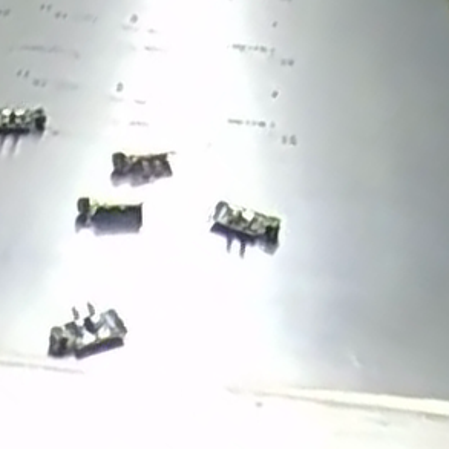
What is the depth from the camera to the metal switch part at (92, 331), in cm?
34.2
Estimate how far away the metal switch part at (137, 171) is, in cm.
41.4
